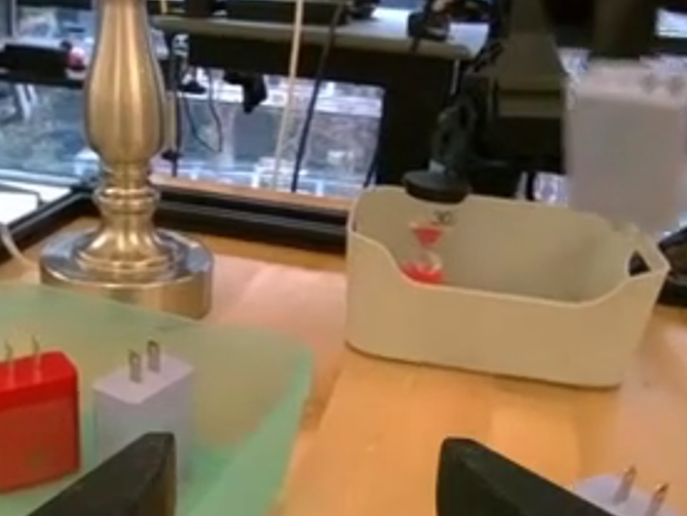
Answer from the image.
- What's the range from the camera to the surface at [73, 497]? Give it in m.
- About 0.079 m.
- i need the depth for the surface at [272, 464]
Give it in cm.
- The surface at [272, 464] sits about 35.6 cm away.
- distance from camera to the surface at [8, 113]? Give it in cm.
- The camera is 317.0 cm from the surface at [8, 113].
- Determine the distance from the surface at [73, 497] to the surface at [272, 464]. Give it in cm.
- Estimated: 28.4 cm.
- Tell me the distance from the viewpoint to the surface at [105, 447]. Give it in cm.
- It's roughly 36.9 cm from the lens.
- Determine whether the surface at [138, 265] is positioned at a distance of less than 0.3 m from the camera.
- no
